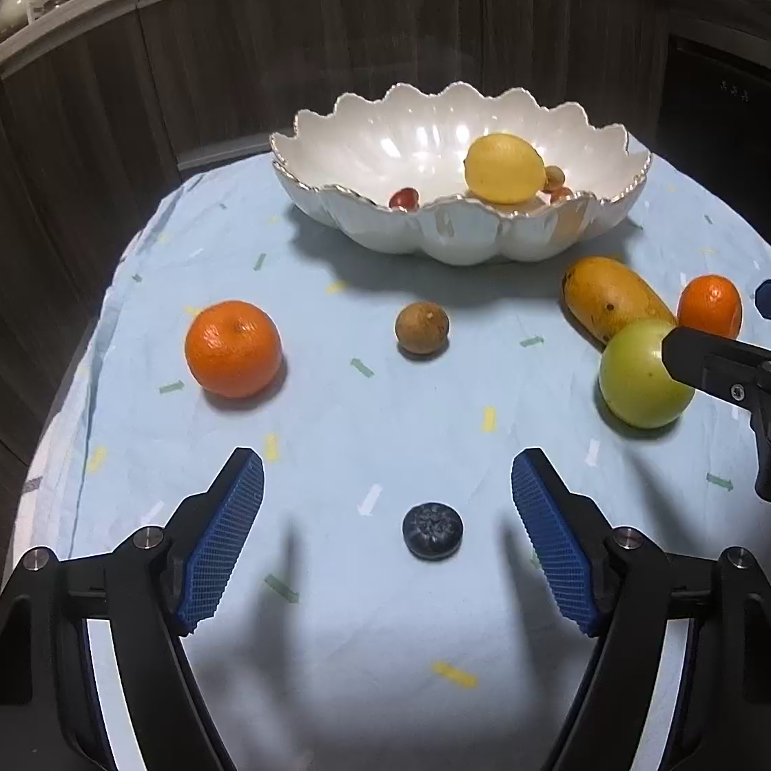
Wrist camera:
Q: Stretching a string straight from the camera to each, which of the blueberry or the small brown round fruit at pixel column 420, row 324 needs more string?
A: the small brown round fruit
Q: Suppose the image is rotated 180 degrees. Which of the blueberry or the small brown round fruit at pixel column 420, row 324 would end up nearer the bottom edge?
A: the small brown round fruit
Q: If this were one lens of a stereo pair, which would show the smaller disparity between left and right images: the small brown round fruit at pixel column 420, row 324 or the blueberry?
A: the small brown round fruit
